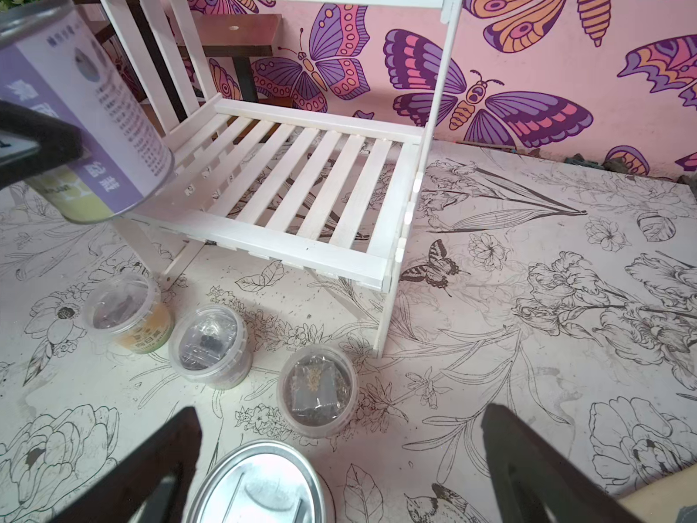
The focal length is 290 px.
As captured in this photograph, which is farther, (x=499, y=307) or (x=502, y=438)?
(x=499, y=307)

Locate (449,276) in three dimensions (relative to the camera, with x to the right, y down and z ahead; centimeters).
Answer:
(13.2, 1.8, 38.9)

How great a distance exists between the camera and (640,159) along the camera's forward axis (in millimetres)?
519

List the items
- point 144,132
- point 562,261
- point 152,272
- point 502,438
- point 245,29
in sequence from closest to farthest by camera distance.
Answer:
1. point 502,438
2. point 144,132
3. point 152,272
4. point 562,261
5. point 245,29

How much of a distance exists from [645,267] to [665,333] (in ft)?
0.30

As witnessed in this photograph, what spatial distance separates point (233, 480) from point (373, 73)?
2.047ft

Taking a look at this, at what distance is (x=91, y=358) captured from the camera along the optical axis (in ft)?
1.09

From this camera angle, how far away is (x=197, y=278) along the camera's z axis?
1.290 ft

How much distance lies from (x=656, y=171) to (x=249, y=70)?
0.75 metres

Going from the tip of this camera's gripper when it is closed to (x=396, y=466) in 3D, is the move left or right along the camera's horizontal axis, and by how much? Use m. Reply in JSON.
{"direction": "right", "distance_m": 0.045}

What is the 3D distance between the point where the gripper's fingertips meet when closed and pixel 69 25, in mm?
207

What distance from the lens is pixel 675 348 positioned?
33.1 cm

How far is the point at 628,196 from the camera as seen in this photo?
47.3 centimetres

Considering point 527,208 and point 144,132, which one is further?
point 527,208

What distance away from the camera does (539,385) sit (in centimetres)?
31.0

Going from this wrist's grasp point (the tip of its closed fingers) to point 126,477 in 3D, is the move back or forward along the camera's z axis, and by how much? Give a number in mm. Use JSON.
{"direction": "back", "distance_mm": 29}

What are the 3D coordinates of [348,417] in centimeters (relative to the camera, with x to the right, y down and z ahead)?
(0.0, 11.8, 24.0)

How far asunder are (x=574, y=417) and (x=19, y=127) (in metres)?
0.45

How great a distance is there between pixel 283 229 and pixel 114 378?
0.25 m

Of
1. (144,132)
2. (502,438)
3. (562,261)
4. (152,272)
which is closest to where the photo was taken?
(502,438)

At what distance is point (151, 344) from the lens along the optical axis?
1.066 ft

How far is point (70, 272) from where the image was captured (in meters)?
0.40

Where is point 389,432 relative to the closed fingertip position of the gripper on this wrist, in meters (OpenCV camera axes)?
(0.041, 0.104, 0.190)

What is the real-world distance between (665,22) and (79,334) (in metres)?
0.85

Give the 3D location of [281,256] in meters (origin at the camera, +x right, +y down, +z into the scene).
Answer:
(-0.054, -0.004, 0.235)

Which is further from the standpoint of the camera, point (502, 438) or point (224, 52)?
point (224, 52)

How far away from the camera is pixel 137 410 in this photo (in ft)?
0.98
